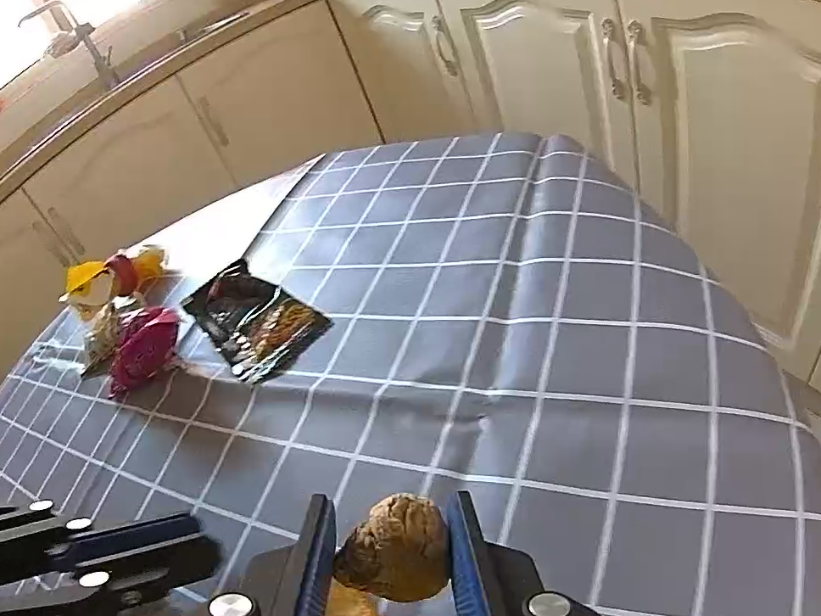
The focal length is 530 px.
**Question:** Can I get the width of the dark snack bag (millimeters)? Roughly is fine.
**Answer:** The dark snack bag is roughly 51 millimeters across.

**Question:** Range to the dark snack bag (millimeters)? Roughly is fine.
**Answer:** In this image, the depth of the dark snack bag is roughly 284 millimeters.

